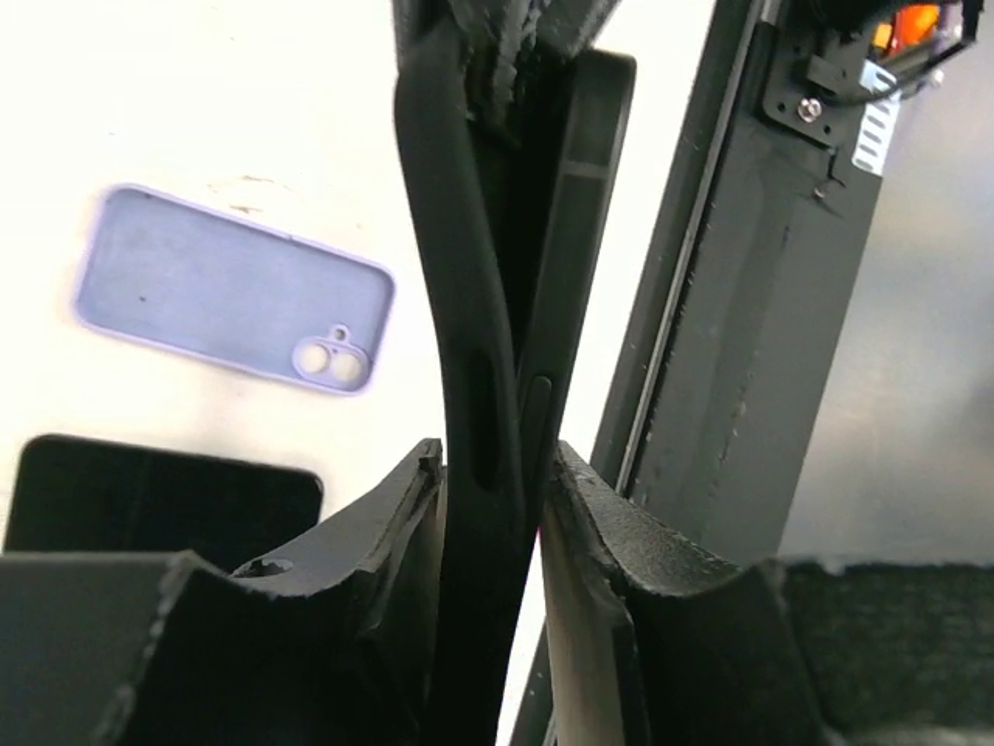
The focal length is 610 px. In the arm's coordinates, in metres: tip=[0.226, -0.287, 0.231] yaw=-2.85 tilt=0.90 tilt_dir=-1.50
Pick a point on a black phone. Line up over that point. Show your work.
Black phone: pixel (87, 496)
Where the gripper would land: (406, 408)
Offset right in the image ≈ -0.160 m
Offset up in the image ≈ -0.042 m
Image right, in the arm's axes = (cos(yaw), sin(yaw)) = (cos(-2.85), sin(-2.85)) = (-0.958, -0.287)
Image up, in the arm's axes = (-sin(yaw), cos(yaw)) = (0.287, -0.958)
Move = offset right · image right + offset up · image up = -0.160 · (-0.958, -0.287) + (-0.042) · (0.287, -0.958) = (0.141, 0.086) m
Target = tip + move = (0.226, -0.287) + (0.141, 0.086) = (0.367, -0.201) m
Length of the move = √(0.141² + 0.086²) = 0.165 m
Lined up already (within 0.02 m)? 0.165 ≥ 0.02, so no
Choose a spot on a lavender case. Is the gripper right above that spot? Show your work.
Lavender case: pixel (184, 278)
Where the gripper would land: (406, 408)
Offset right in the image ≈ -0.114 m
Offset up in the image ≈ 0.069 m
Image right, in the arm's axes = (cos(yaw), sin(yaw)) = (cos(-2.85), sin(-2.85)) = (-0.958, -0.287)
Image up, in the arm's axes = (-sin(yaw), cos(yaw)) = (0.287, -0.958)
Move = offset right · image right + offset up · image up = -0.114 · (-0.958, -0.287) + 0.069 · (0.287, -0.958) = (0.129, -0.033) m
Target = tip + move = (0.226, -0.287) + (0.129, -0.033) = (0.355, -0.320) m
Length of the move = √(0.129² + (-0.033)²) = 0.133 m
Lined up (within 0.02 m)? 0.133 ≥ 0.02, so no
